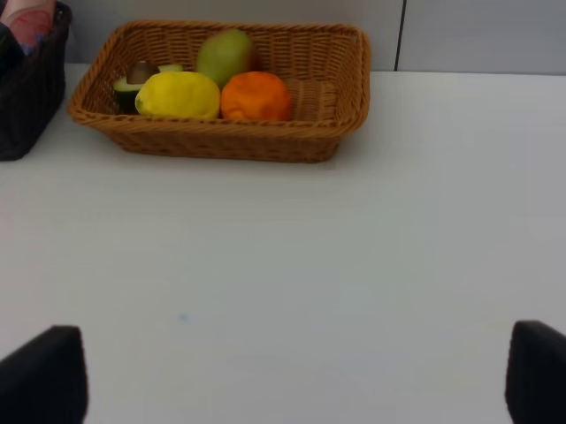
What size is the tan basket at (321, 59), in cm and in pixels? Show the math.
Physical span ≈ 29.4 cm
Edges: (76, 87), (369, 94)
Span in the image = √((369 - 76)² + (94 - 87)²) = 293 px
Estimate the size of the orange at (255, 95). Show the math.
Physical span ≈ 7.2 cm
Edges: (221, 94), (290, 97)
Span in the image = √((290 - 221)² + (97 - 94)²) = 69 px
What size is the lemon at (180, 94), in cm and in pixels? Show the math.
Physical span ≈ 8.0 cm
Edges: (139, 92), (219, 96)
Span in the image = √((219 - 139)² + (96 - 92)²) = 80 px
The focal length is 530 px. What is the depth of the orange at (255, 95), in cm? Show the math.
Depth = focal length · physical span / span in the image = 530 · 7.2 / 69 = 55.3 cm
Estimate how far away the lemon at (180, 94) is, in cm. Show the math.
Depth = focal length · physical span / span in the image = 530 · 8.0 / 80 = 53.0 cm
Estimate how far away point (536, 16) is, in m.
0.61
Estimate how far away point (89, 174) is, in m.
0.56
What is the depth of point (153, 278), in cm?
46.4
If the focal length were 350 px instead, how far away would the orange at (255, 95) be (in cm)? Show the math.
Depth = focal length · physical span / span in the image = 350 · 7.2 / 69 = 36.5 cm
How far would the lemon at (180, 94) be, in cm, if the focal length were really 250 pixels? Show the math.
Depth = focal length · physical span / span in the image = 250 · 8.0 / 80 = 25.0 cm
